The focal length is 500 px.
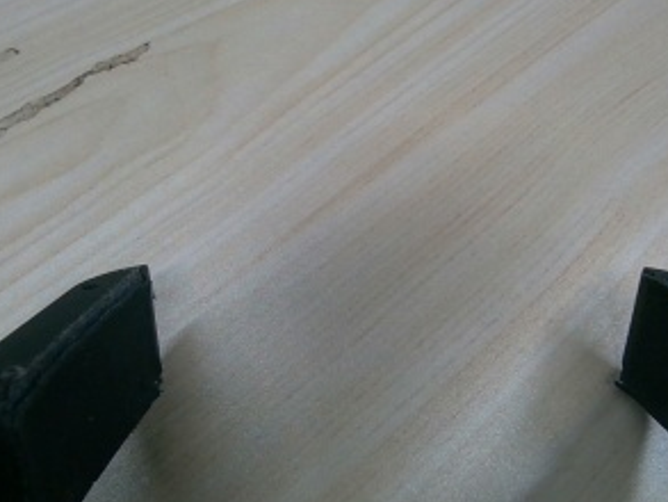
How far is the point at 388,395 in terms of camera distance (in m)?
0.10

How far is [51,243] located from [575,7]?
0.551 ft

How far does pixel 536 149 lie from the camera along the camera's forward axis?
13.2 cm

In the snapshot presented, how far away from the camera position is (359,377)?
10.6 cm

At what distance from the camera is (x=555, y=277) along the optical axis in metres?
0.12

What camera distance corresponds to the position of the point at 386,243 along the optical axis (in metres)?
0.12

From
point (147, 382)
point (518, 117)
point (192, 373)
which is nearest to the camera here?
point (147, 382)

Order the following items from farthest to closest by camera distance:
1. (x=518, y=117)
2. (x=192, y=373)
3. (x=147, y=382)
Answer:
(x=518, y=117)
(x=192, y=373)
(x=147, y=382)

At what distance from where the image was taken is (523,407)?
10.3cm

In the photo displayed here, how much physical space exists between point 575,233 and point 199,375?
95 millimetres

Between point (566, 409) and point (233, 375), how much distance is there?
71mm

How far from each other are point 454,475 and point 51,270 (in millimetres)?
102

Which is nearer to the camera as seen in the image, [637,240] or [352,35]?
[637,240]

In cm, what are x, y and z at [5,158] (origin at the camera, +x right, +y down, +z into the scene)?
(-8.7, -2.5, 13.3)

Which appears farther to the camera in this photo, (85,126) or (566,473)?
(85,126)

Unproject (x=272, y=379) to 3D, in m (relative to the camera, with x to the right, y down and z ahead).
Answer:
(-0.013, 0.028, 0.107)

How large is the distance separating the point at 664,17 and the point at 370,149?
0.11 meters

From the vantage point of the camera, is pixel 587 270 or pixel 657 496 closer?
pixel 657 496

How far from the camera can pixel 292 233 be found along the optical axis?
122 mm

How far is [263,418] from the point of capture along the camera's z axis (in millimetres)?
103

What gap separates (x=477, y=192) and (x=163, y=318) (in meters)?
0.08

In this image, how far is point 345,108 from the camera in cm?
13.9

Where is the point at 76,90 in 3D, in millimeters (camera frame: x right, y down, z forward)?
(-74, -46, 143)
